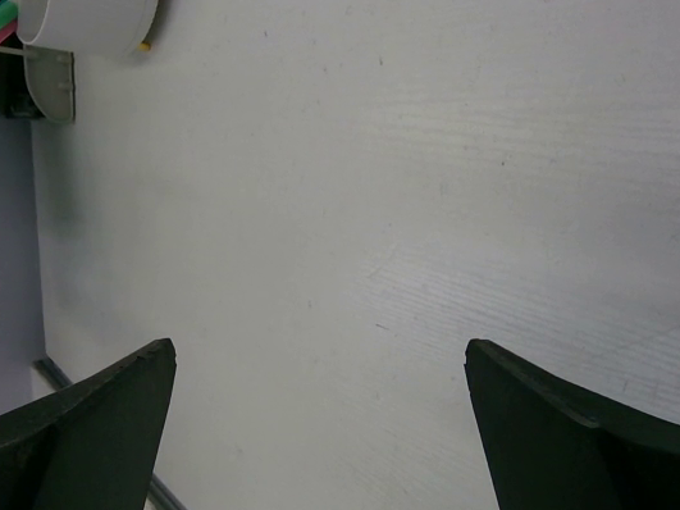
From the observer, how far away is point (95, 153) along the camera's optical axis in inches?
22.73

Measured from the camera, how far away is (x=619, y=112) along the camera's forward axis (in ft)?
0.649

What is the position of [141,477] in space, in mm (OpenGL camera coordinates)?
(-48, -54, -118)

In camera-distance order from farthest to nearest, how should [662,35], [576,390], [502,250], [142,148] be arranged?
[142,148], [502,250], [662,35], [576,390]

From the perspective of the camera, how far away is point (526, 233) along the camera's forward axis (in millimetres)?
227

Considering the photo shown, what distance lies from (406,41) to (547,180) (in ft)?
0.343

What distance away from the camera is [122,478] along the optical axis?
0.107m

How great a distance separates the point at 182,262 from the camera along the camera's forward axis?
454mm

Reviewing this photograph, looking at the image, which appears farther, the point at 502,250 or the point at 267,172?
the point at 267,172

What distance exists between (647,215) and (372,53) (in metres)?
0.162

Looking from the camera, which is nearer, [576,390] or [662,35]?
[576,390]

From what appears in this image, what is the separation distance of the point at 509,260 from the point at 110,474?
188 millimetres

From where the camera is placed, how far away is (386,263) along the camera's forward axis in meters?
0.286

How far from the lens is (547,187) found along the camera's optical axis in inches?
8.64

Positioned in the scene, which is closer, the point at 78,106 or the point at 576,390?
the point at 576,390

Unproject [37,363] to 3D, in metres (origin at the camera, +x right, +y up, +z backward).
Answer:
(-0.517, -0.185, -0.833)

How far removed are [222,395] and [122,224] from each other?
0.235 meters

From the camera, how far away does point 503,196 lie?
233mm

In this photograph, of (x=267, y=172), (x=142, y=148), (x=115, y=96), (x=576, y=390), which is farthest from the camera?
(x=115, y=96)

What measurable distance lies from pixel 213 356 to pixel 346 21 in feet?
0.938

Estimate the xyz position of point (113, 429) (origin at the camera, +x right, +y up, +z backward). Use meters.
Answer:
(-0.048, -0.037, -0.103)

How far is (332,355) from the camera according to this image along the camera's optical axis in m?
0.324

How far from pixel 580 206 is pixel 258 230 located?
0.224m
